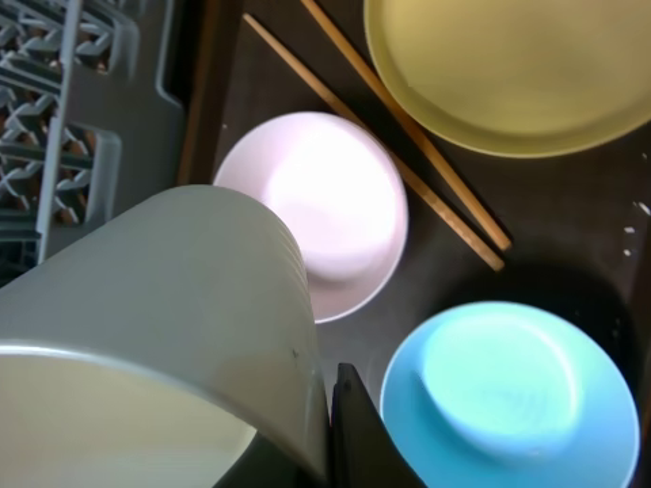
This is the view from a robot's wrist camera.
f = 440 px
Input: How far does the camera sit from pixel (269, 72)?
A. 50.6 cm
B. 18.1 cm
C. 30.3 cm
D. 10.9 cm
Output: C
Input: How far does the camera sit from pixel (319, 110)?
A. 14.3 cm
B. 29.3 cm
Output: B
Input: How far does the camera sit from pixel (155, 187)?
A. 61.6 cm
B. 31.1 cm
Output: B
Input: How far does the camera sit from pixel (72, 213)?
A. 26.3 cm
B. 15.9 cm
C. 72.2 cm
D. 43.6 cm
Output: A
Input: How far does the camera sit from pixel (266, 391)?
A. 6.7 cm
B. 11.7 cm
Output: A
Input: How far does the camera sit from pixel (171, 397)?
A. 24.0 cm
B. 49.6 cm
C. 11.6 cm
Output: C
